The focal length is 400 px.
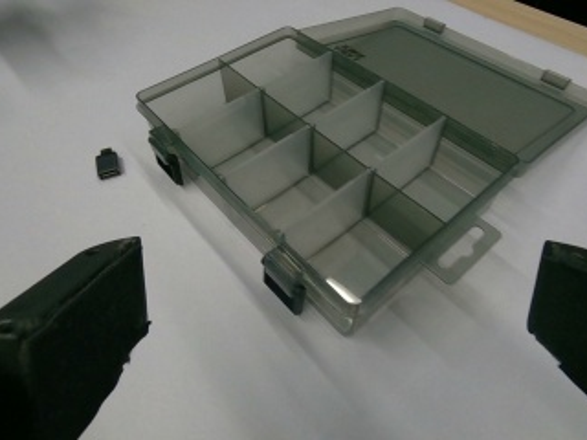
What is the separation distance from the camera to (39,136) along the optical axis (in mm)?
301

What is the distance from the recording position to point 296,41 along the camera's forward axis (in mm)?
301

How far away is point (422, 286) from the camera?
0.213 metres

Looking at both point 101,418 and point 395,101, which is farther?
point 395,101

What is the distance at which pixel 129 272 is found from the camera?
0.079 meters

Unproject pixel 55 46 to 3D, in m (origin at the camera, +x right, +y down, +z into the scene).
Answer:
(-0.229, -0.167, 0.383)

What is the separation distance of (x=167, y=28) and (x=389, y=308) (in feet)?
1.136

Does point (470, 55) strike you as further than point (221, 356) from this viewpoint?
Yes

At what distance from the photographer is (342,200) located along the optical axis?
0.208 meters

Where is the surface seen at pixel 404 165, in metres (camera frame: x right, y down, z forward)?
(0.066, -0.032, 0.236)

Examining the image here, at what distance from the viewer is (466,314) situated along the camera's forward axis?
0.203 m

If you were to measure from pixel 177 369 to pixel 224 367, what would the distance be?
0.023 meters

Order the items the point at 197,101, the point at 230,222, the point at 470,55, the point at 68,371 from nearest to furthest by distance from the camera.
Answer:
the point at 68,371 < the point at 230,222 < the point at 197,101 < the point at 470,55

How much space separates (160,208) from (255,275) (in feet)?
0.266

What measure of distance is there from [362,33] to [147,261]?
265 mm

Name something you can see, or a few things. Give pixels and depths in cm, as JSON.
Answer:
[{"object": "small dark adapter", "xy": [107, 164], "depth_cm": 27.0}]

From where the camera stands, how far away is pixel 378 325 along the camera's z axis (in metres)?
0.202

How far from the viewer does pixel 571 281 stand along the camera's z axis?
74mm
